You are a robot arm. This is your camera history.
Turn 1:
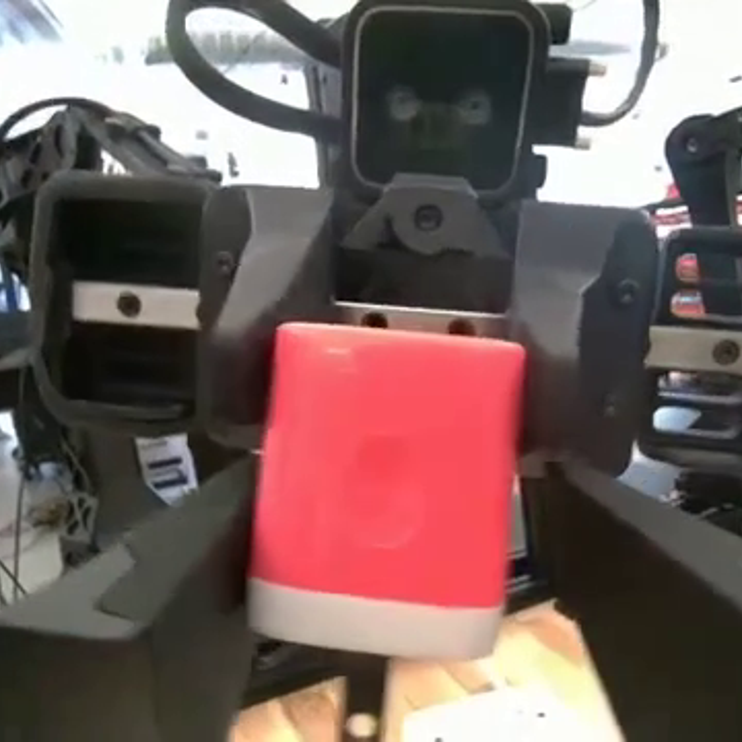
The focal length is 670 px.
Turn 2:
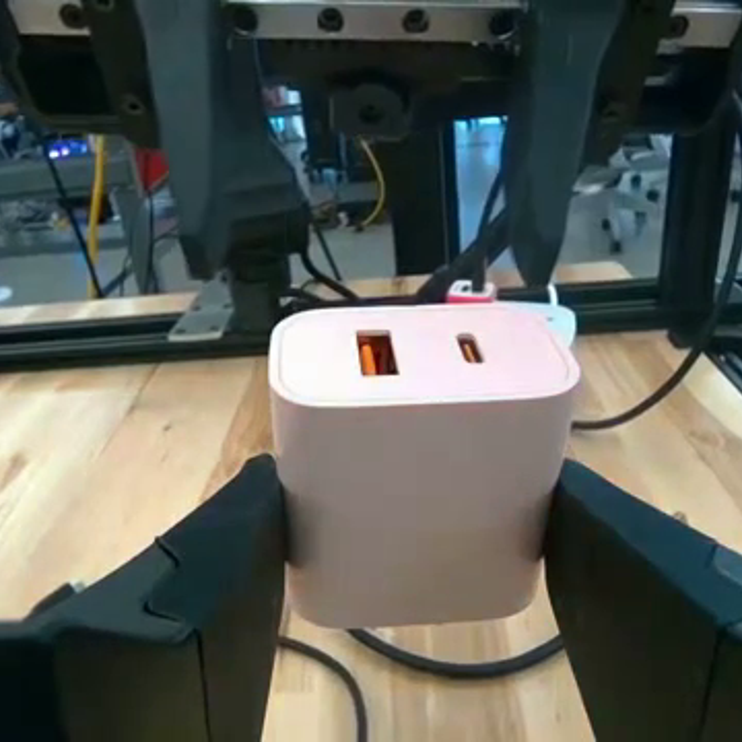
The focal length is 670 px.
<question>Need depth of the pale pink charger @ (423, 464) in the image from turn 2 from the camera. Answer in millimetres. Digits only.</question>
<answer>92</answer>
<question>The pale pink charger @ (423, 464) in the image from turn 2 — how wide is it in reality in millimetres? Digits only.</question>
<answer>40</answer>
